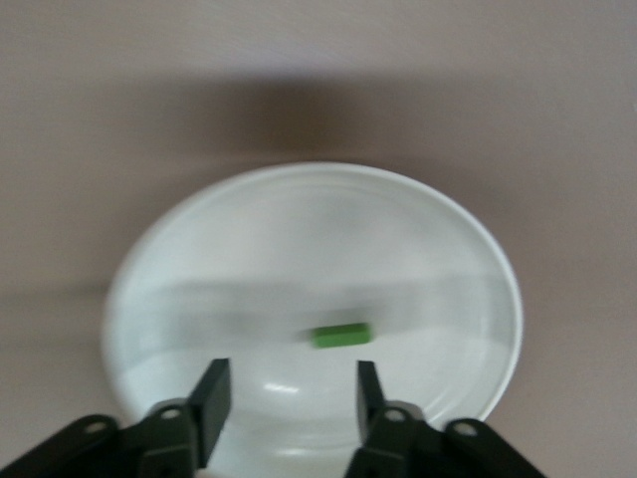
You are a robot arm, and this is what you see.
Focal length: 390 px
pixel (180, 293) distance to camera (cm): 19.1
pixel (475, 253) distance from viewpoint (cm): 17.8
pixel (92, 117) vs pixel (539, 418) closest: pixel (92, 117)
